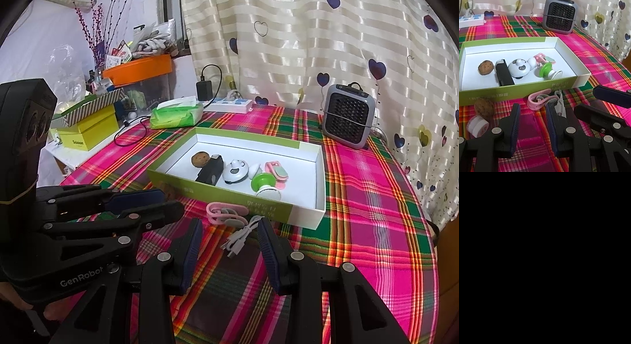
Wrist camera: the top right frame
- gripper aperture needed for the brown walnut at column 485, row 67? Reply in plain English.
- The brown walnut at column 485, row 67 is roughly 3 centimetres across.
